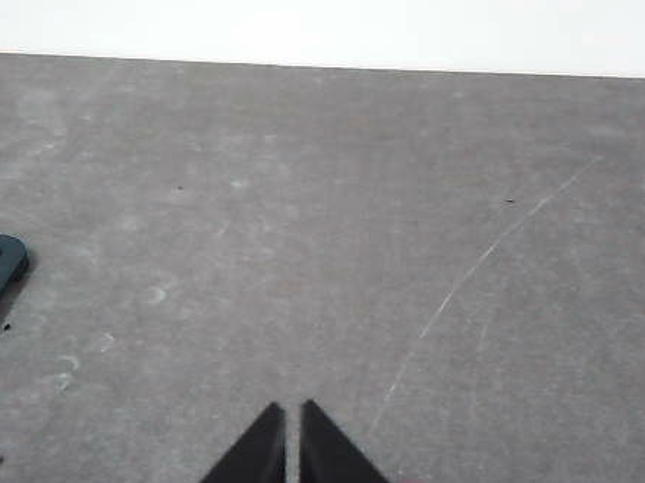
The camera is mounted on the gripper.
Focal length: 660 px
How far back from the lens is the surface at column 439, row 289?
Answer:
35.5 centimetres
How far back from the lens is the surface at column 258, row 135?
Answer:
52.3 centimetres
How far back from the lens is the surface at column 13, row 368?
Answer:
28.7 centimetres
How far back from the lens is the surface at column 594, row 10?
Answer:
63.4 centimetres
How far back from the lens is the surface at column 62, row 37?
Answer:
65.7 centimetres
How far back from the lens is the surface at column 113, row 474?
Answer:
24.2 centimetres
